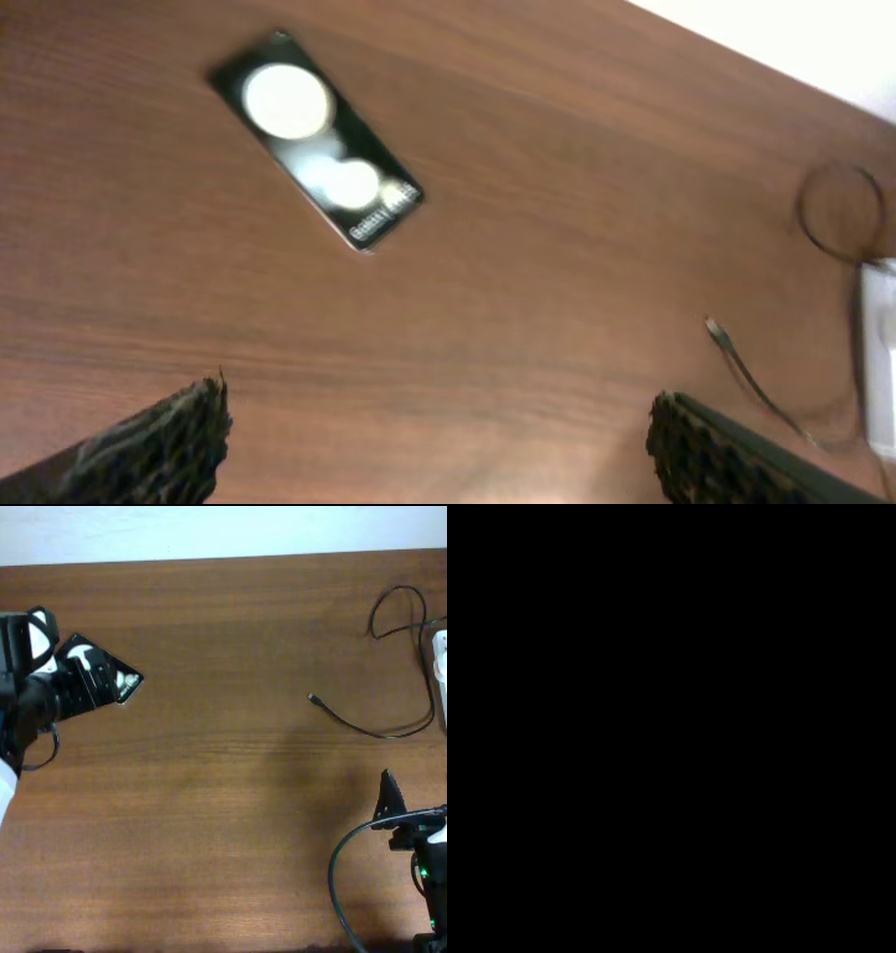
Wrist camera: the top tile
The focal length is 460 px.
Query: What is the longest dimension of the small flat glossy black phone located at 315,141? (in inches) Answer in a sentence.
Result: The longest visible dimension of the small flat glossy black phone located at 315,141 is 6.7 in.
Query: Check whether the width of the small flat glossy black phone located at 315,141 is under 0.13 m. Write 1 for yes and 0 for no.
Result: 1
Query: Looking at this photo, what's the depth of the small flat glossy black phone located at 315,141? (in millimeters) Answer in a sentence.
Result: Looking through the camera, the small flat glossy black phone located at 315,141 is about 332 mm away.
